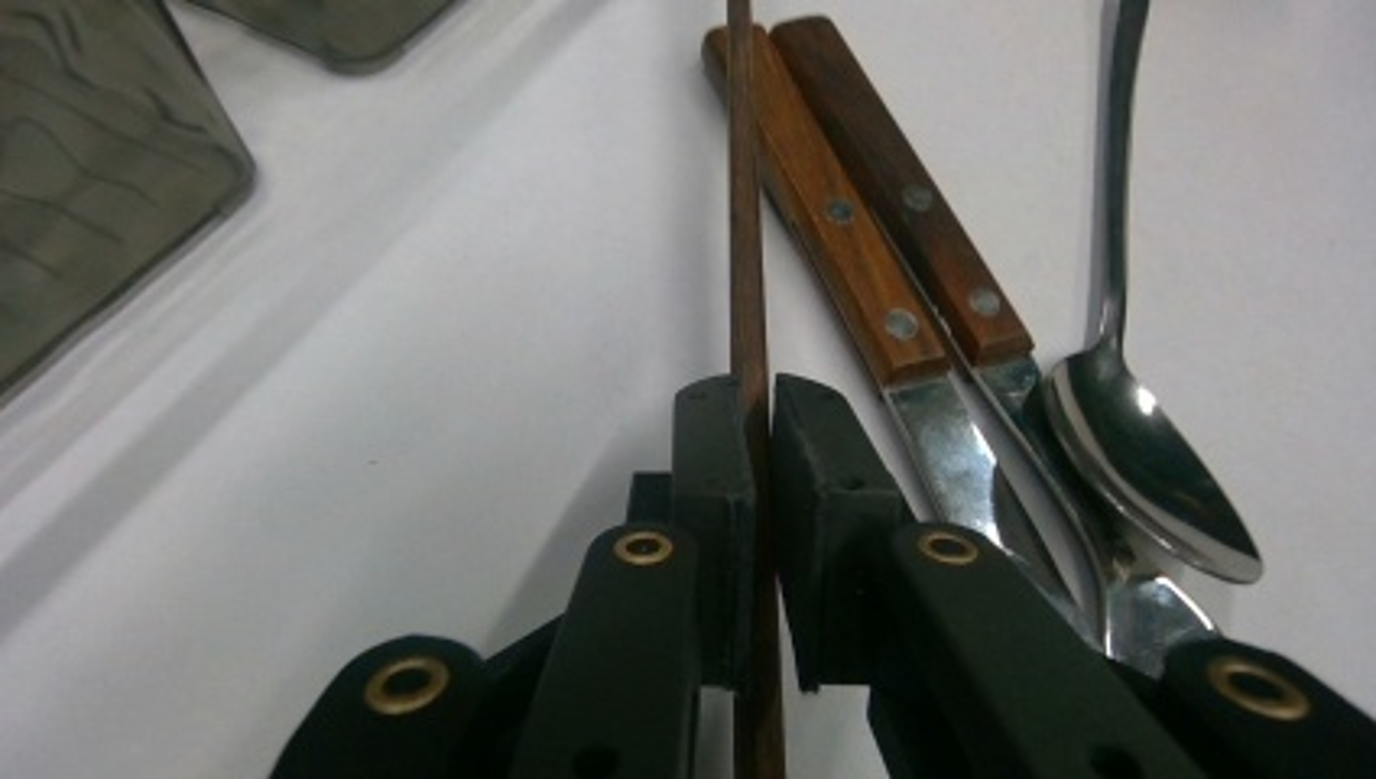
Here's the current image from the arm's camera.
width of the light brown wooden handle at (816,196), in millimeters? Number only. -> 14
